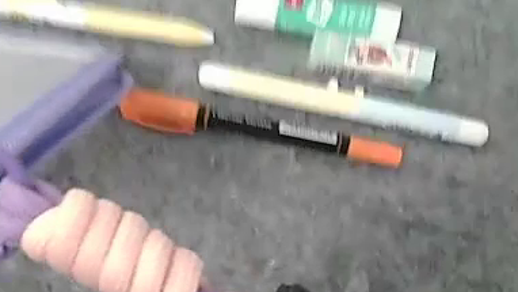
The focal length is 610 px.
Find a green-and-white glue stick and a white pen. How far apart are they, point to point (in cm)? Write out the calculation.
Green-and-white glue stick: at (269, 6), depth: about 30.1 cm
White pen: at (353, 105), depth: about 29.3 cm
Difference across the image: about 6.4 cm
Depth difference = 30.1 - 29.3 = 0.8 cm
Total distance = sqrt(difference across the image^2 + depth difference^2) = sqrt(6.4^2 + 0.8^2) = 6.4 cm
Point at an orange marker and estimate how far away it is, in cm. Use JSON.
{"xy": [163, 112], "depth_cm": 29.9}
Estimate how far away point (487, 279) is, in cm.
27.3
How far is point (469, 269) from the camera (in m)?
0.274
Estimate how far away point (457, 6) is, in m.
0.308
